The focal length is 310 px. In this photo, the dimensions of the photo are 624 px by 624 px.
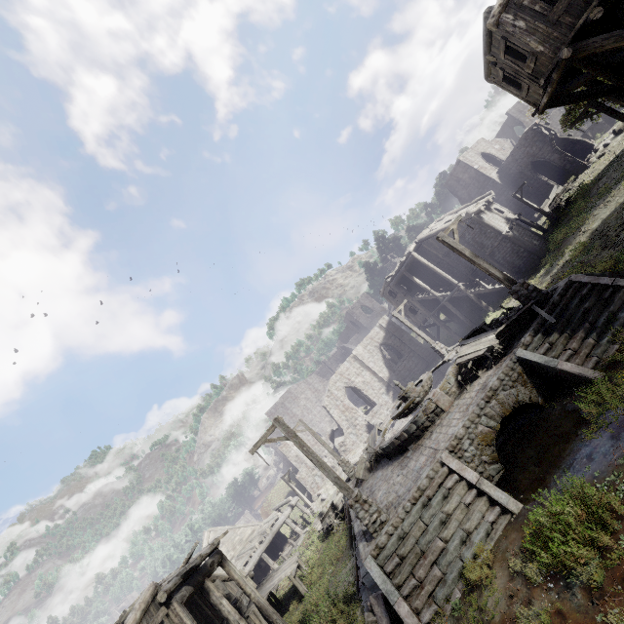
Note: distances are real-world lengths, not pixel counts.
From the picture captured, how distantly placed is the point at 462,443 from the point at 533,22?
45.3 feet

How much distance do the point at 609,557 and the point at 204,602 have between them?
16993 millimetres

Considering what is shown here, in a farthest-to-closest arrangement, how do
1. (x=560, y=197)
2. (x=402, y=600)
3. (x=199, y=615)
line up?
1. (x=560, y=197)
2. (x=199, y=615)
3. (x=402, y=600)

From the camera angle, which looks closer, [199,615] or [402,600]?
[402,600]

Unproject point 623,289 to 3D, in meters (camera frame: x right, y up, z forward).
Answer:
(10.03, 0.74, 10.05)

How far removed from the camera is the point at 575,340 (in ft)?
32.0

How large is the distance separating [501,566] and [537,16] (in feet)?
52.3

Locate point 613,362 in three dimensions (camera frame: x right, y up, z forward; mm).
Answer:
(8418, -1401, 8703)

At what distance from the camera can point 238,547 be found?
26.0 m

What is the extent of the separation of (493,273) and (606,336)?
418cm

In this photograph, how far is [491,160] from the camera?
40.0m

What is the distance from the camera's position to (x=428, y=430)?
42.5 feet

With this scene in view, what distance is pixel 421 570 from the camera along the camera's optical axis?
8031 mm

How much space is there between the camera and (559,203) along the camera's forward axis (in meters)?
28.4

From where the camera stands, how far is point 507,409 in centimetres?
995

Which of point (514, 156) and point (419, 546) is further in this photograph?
point (514, 156)

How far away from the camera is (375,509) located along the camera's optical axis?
984 centimetres

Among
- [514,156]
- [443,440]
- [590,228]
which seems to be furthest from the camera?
[514,156]

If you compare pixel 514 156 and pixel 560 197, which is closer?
pixel 560 197

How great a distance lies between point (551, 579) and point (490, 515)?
2309 mm

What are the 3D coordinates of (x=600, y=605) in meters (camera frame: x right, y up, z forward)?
(4.43, -4.52, 4.80)

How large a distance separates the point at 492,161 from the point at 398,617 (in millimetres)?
46813

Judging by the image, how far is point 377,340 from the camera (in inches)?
1484
